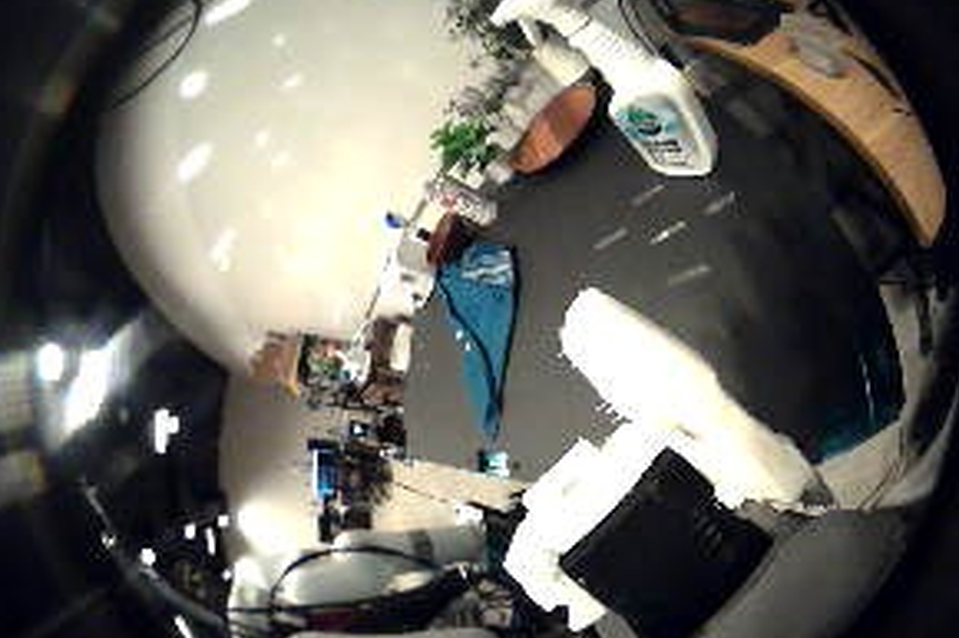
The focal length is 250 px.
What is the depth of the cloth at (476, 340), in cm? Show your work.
True size ≈ 39.2 cm
Edges: (476, 242), (476, 424)
Size in pixels = 424 - 242 = 182 px
Distance from the camera = focal length * true size / size in pixels = 250 * 39.2 / 182 = 53.8 cm
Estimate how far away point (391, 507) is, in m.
2.91
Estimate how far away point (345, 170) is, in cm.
78.6
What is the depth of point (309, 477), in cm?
328.9
